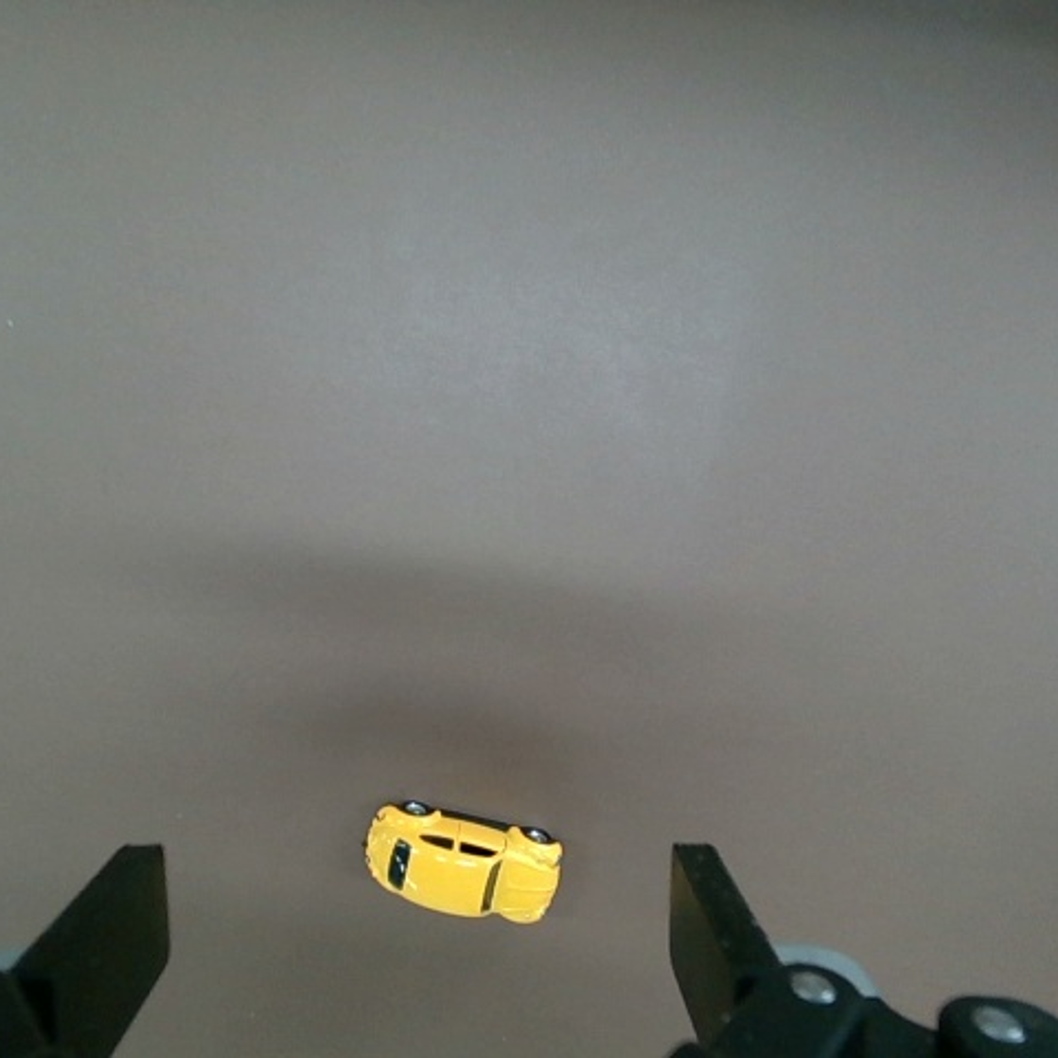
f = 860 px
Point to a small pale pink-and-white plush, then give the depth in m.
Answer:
There isn't a small pale pink-and-white plush in this view.
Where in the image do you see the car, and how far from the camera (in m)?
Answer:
(463, 860), 0.440 m
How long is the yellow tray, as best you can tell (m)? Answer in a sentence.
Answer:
I don't see a yellow tray.
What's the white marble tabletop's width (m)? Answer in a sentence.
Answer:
This photo doesn't show any white marble tabletop.
